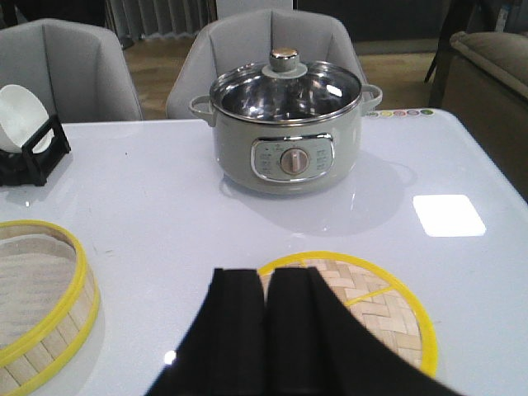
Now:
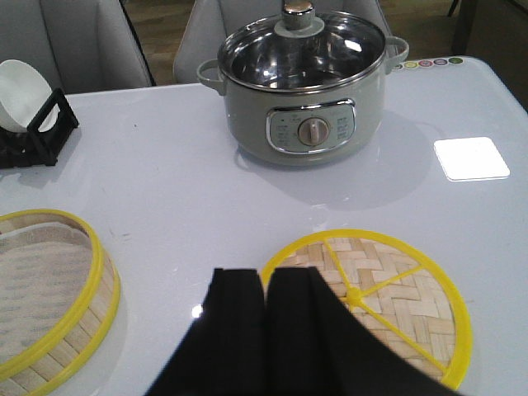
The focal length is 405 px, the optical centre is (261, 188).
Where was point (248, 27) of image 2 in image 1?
[239, 69]
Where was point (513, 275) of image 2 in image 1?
[477, 299]
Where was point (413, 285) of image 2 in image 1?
[383, 303]
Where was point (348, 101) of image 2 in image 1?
[327, 135]
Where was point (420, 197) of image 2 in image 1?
[392, 228]
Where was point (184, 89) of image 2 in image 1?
[175, 124]
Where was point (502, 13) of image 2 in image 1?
[472, 78]
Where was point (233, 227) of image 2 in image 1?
[214, 248]
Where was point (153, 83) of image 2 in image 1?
[145, 119]
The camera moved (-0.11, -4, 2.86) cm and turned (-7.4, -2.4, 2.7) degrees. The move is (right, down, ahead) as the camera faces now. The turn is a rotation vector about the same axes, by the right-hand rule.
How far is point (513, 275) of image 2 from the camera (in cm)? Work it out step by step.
Match in image 1: (477, 299)
Lens distortion: small
Without the rotation = (477, 299) rotated by (7.4, 2.4, -2.7) degrees = (497, 236)
Parallax in y = 236 - 275 = -39 px
Pixels from centre = 236 - 188 = 48 px
Depth = (focal length * move down - pixels from centre * move ahead) / parallax = (405 * (-4) - 48 * 2.86) / (-39) = (-1620 - 137.28) / (-39) = -1757.28 / (-39) = 45.1 cm
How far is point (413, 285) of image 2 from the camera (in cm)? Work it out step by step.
Match in image 1: (383, 303)
Lens distortion: small
Without the rotation = (383, 303) rotated by (7.4, 2.4, -2.7) degrees = (402, 243)
Parallax in y = 243 - 285 = -42 px
Pixels from centre = 243 - 188 = 55 px
Depth = (focal length * move down - pixels from centre * move ahead) / parallax = (405 * (-4) - 55 * 2.86) / (-42) = (-1620 - 157.3) / (-42) = -1777.3 / (-42) = 42.3 cm
